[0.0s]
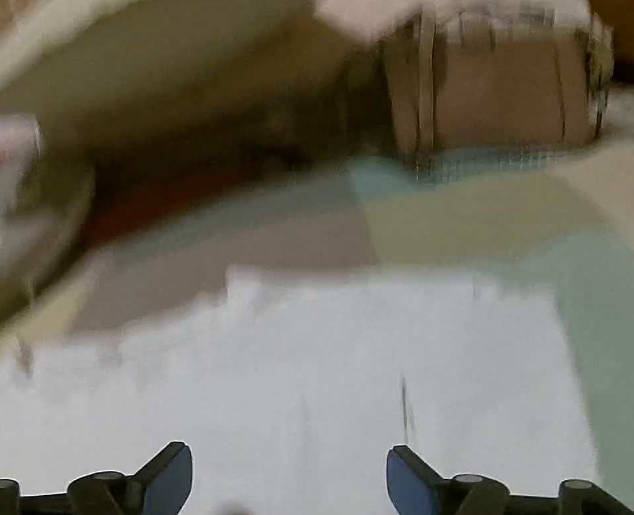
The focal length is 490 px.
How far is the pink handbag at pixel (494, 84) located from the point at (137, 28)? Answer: ~33.8 centimetres
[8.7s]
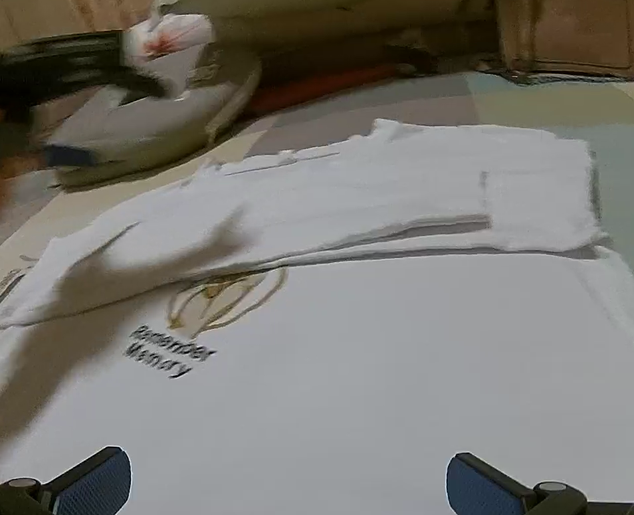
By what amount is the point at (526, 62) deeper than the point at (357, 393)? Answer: ~35.2 centimetres
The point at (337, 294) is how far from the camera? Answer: ~26.3 centimetres
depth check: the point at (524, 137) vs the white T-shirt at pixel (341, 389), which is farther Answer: the point at (524, 137)
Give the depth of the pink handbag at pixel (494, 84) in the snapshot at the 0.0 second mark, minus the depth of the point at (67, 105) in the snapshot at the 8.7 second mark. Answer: -45.7 centimetres
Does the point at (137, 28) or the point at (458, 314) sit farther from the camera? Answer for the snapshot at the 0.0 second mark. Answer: the point at (137, 28)
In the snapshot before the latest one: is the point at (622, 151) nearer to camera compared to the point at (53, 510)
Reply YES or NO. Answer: NO
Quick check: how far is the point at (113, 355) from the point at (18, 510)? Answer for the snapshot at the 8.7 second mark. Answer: ~22.0 centimetres
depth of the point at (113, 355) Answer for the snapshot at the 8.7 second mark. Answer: ~27.6 centimetres
